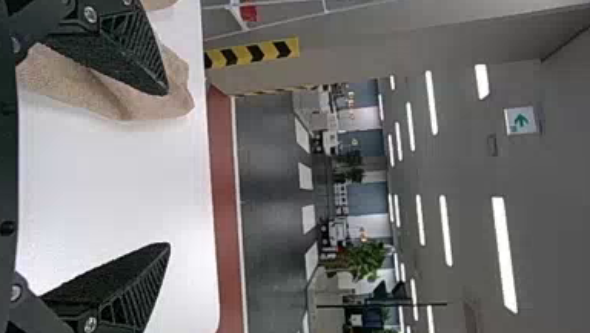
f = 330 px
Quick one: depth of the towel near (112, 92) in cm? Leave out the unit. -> 40
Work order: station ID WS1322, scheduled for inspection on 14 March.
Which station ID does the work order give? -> WS1322
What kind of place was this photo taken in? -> It was taken indoors in a large, open office-like space with long ceiling lights.
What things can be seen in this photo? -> A tan cloth, black gripper fingers, a white table, a yellow and black striped marking, green plants, ceiling lights and a green exit sign are in view.
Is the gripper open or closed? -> It is open.
